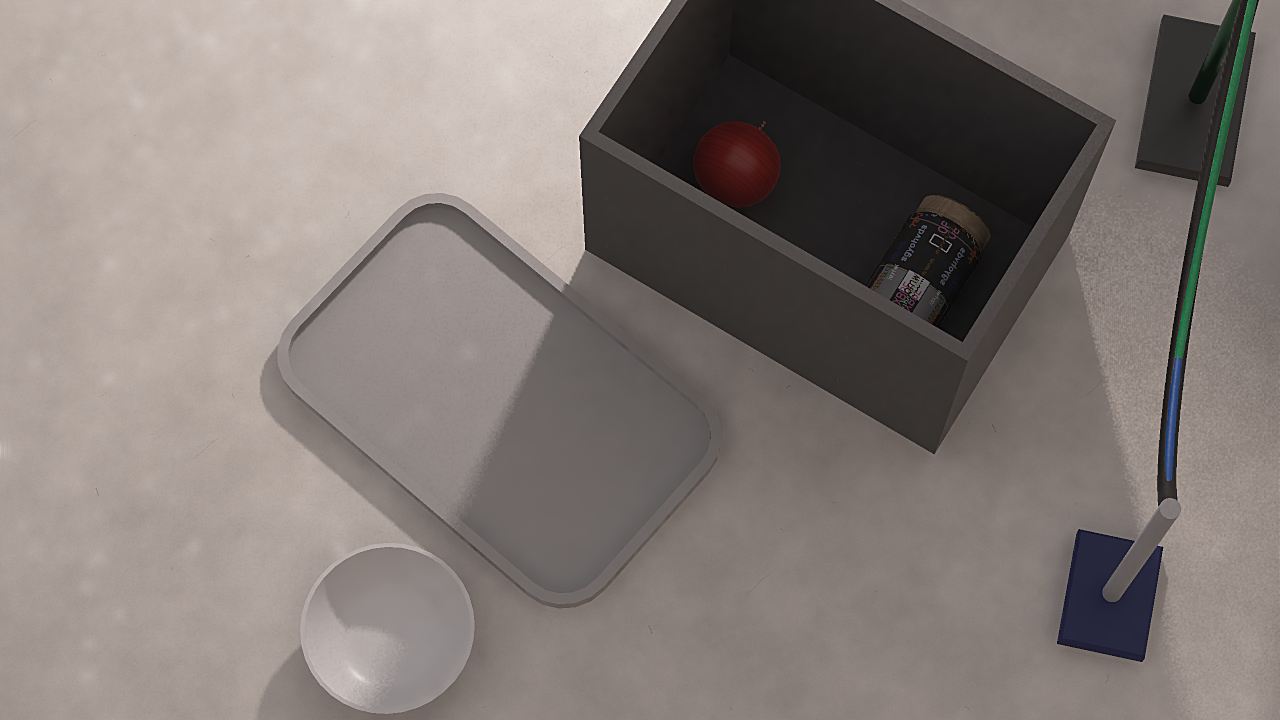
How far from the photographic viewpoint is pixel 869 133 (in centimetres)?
211.2

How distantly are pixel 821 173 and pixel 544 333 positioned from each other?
242 mm

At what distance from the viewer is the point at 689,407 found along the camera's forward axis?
6.715 feet

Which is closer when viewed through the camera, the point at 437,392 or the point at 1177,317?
the point at 1177,317

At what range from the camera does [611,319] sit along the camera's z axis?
2071mm

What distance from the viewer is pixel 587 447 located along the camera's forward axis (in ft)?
6.684

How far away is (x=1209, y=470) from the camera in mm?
2035

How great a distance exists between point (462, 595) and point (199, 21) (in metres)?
0.504

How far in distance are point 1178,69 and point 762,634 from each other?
536 millimetres

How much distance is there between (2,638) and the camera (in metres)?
1.997

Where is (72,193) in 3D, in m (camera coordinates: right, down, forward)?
(-0.425, -0.125, 2.102)

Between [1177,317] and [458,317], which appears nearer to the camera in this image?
[1177,317]

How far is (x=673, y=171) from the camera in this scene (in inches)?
82.83

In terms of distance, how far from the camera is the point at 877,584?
2.009 metres

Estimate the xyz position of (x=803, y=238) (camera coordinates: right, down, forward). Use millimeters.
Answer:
(122, -90, 2087)

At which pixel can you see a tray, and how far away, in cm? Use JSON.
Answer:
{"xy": [500, 399], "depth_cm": 204.9}

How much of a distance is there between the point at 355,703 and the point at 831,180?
0.528 metres
